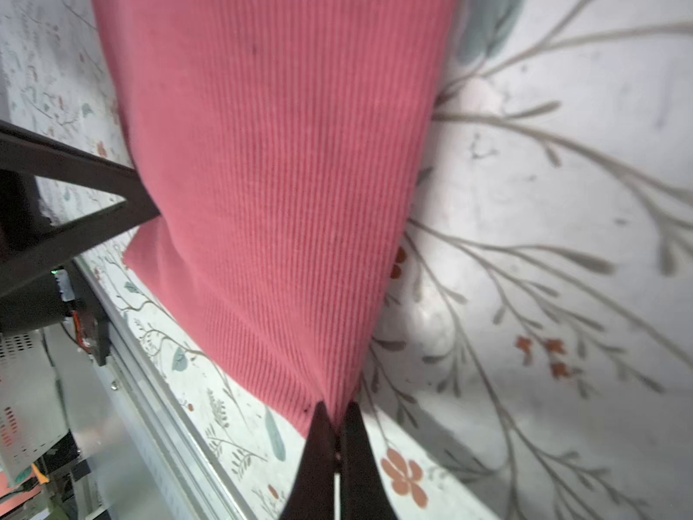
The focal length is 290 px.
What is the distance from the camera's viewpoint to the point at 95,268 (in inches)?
11.23

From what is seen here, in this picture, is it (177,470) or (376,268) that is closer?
(376,268)

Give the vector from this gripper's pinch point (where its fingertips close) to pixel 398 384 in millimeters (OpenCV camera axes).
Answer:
(21, -10, 2)

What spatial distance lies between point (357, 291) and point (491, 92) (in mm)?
58

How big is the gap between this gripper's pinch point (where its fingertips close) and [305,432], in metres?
0.027

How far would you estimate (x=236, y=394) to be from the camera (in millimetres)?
164

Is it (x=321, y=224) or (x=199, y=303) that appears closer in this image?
(x=321, y=224)

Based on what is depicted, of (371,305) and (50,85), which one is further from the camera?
(50,85)

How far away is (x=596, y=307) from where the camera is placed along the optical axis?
6.4 cm

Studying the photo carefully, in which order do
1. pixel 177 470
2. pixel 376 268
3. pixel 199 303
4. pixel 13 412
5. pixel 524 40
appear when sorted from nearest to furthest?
pixel 524 40
pixel 376 268
pixel 199 303
pixel 177 470
pixel 13 412

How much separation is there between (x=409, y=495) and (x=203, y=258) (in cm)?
11.3

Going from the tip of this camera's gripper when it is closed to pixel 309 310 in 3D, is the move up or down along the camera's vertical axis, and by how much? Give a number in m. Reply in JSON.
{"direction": "up", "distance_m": 0.033}

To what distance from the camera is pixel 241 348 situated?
12.7cm

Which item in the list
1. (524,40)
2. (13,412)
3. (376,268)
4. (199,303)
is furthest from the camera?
(13,412)

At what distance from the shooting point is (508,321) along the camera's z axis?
0.243 feet

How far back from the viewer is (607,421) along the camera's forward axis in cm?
6.7

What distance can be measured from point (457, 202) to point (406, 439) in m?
0.076

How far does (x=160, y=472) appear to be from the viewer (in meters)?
0.273

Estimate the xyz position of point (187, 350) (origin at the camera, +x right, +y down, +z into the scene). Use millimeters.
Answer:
(-106, 56, 191)

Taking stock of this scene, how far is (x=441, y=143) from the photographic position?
7.4 centimetres

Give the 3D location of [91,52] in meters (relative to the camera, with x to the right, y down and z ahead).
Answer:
(-0.176, -0.134, 0.191)

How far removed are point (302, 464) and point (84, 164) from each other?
13.3 centimetres

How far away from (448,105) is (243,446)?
0.191 m

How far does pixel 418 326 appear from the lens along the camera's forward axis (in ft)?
0.292

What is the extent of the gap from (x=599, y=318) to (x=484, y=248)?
0.026 meters

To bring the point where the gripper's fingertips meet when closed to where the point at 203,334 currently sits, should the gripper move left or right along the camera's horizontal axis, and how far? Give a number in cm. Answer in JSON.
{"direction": "left", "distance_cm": 6.6}

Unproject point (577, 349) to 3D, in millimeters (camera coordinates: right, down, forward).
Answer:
(52, 19, 67)
